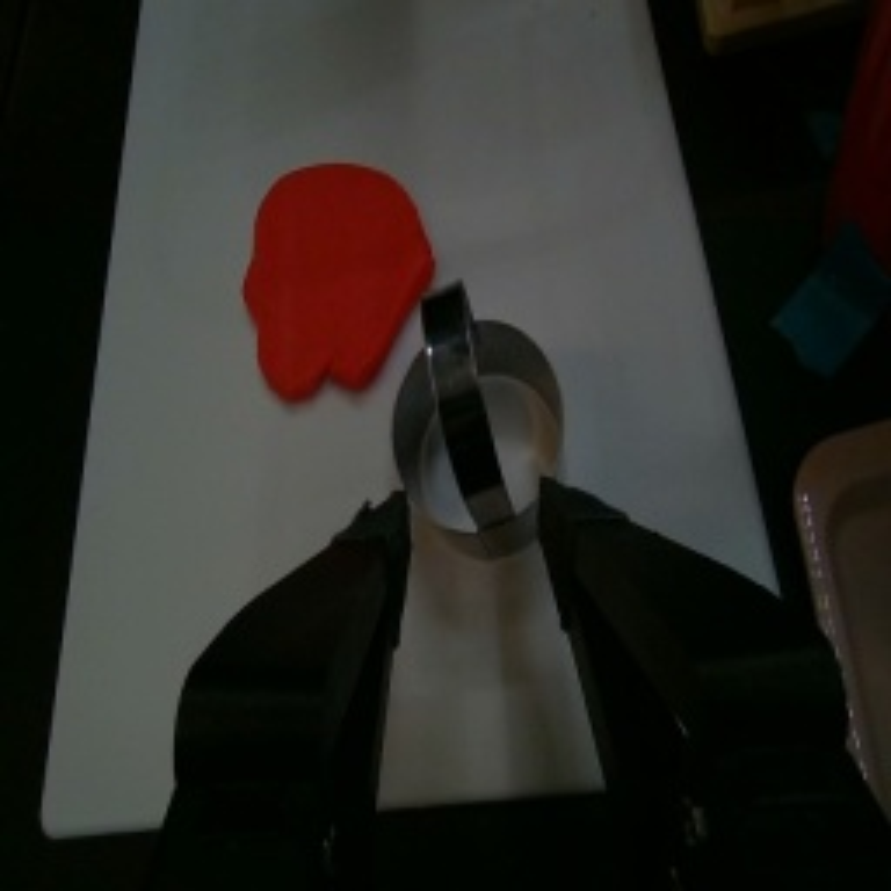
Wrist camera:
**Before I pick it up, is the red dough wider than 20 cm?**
No

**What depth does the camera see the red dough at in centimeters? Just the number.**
22.9

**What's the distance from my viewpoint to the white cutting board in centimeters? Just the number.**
21.9

